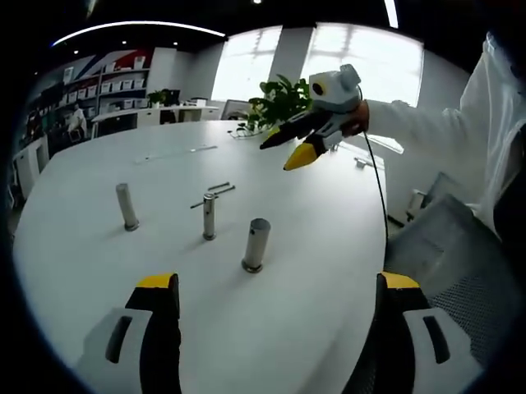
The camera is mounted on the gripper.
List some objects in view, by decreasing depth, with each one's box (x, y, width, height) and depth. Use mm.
1. white storage box: [135, 98, 13, 10], 3107 mm
2. green potted plant: [148, 90, 18, 18], 2174 mm
3. green potted plant: [238, 75, 73, 59], 757 mm
4. metal cylinder: [203, 193, 13, 48], 211 mm
5. metal cylinder: [242, 218, 29, 55], 160 mm

